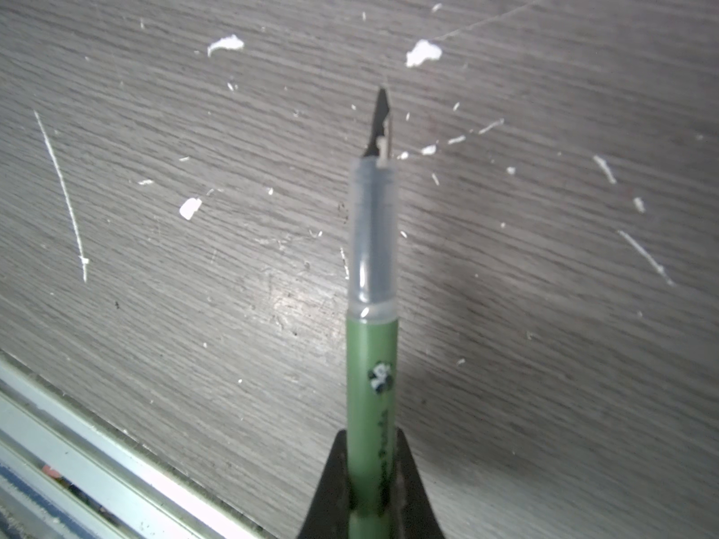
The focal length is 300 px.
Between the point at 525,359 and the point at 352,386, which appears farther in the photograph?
the point at 525,359

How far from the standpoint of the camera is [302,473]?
128mm

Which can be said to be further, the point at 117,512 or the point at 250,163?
the point at 117,512

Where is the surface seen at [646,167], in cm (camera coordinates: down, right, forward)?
(-2.7, 8.2, 8.3)

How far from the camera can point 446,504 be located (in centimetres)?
11.1

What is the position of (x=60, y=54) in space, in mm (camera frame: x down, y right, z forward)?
(-91, -134, 141)

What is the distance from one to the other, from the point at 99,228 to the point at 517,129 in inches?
7.09

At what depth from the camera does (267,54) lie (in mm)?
112

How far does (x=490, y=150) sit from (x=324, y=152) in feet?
0.186

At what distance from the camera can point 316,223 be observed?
4.48 inches

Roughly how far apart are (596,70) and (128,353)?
0.211 meters

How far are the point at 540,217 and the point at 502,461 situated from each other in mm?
79

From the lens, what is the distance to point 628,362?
8.9 centimetres

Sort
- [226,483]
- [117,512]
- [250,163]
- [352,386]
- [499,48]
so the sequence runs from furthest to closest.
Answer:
[117,512] → [226,483] → [250,163] → [499,48] → [352,386]

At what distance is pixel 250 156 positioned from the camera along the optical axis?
4.67 inches

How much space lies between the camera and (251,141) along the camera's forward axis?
0.118 m

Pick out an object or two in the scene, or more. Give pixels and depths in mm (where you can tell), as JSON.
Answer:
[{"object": "aluminium rail", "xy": [49, 443], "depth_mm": 172}, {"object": "green pen", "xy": [373, 373]}]

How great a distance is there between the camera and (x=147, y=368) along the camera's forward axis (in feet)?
0.483
